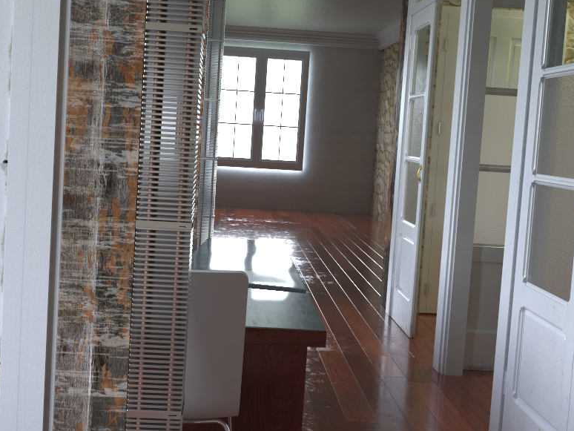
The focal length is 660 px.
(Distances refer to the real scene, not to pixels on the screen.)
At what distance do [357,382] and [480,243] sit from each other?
106 centimetres

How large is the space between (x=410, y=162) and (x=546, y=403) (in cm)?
227

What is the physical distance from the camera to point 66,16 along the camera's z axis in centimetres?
130

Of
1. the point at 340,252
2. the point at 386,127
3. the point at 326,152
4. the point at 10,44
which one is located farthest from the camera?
the point at 326,152

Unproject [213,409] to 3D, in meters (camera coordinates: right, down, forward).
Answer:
(-0.21, 0.54, 1.88)

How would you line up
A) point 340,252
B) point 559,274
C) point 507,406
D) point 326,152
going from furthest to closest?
point 326,152 → point 340,252 → point 507,406 → point 559,274

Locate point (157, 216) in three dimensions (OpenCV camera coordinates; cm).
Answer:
(-27, 0, 134)

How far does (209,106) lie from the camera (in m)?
4.36

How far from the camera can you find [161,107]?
1.38m

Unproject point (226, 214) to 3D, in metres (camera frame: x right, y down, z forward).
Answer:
(-0.93, -0.01, 10.02)

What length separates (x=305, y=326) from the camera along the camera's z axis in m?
2.20

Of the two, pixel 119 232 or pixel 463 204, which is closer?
pixel 119 232

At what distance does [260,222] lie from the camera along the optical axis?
9.45 meters

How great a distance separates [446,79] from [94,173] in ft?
12.9

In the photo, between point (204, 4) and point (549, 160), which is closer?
point (204, 4)

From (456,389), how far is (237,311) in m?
2.18

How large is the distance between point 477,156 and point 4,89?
2.83 m

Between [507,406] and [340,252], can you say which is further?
[340,252]

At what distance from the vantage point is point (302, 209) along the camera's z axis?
11200 mm

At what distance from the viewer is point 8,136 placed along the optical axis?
4.34ft

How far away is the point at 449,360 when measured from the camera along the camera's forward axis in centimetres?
377

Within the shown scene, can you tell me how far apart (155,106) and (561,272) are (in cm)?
184

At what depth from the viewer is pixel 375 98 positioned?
11062 mm
